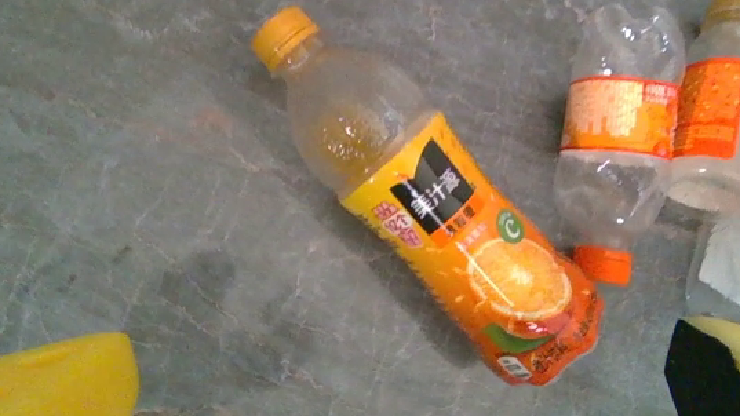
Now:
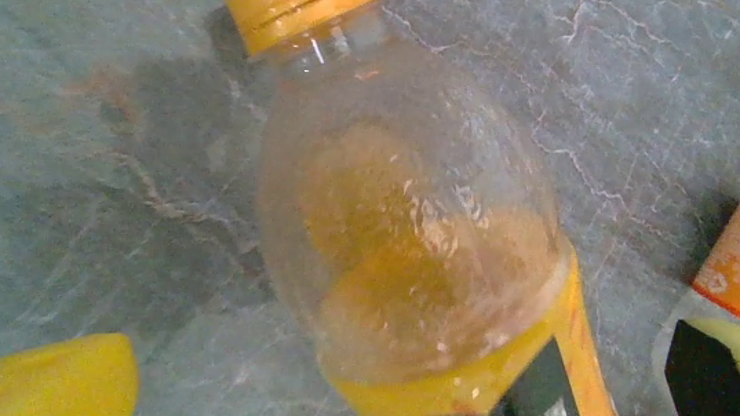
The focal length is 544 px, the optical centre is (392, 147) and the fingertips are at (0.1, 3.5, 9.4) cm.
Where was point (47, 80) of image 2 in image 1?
[184, 120]
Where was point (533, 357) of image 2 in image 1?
[425, 147]
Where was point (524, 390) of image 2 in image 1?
[427, 162]
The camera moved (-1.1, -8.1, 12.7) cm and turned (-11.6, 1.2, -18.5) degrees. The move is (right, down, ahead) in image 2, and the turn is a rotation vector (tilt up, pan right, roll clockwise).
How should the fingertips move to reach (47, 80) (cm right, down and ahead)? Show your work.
Same point in image 1: (184, 120)
Lens distortion: small
Without the rotation = (184, 120) rotated by (11.6, -1.2, 18.5) degrees = (200, -63)
Parallax in x = 200 - 47 = 153 px
Pixels from centre = 200 - 392 = -192 px
Depth = (focal length · move right - pixels from centre · move ahead) / parallax = (544 · (-1.1) - (-192) · 12.7) / 153 = (-598.4 - (-2438.4)) / 153 = 1840 / 153 = 12.0 cm
Right of the camera = (x - centre x) · depth / focal length = (47 - 392) · 12.0 / 544 = -7.6 cm
Down from the camera = (y - centre y) · depth / focal length = (80 - 147) · 12.0 / 544 = -1.5 cm
Offset = (right, down, depth) - fingertips = (-7.6, -1.5, 12.0) - (0.1, 3.5, 9.4) = (-7.7, -5.0, 2.6) cm
Between the fingers? no
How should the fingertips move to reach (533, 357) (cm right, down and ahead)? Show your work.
Same point in image 1: (425, 147)
Lens distortion: small
Without the rotation = (425, 147) rotated by (11.6, -1.2, 18.5) degrees = (430, 46)
Parallax in y = 46 - 357 = -311 px
Pixels from centre = 46 - 147 = -101 px
Depth = (focal length · move down - pixels from centre · move ahead) / parallax = (544 · (-8.1) - (-101) · 12.7) / (-311) = (-4406.4 - (-1282.7)) / (-311) = -3123.7 / (-311) = 10.0 cm
Right of the camera = (x - centre x) · depth / focal length = (533 - 392) · 10.0 / 544 = 2.6 cm
Down from the camera = (y - centre y) · depth / focal length = (357 - 147) · 10.0 / 544 = 3.9 cm
Offset = (right, down, depth) - fingertips = (2.6, 3.9, 10.0) - (0.1, 3.5, 9.4) = (2.5, 0.4, 0.6) cm
Between the fingers? maybe
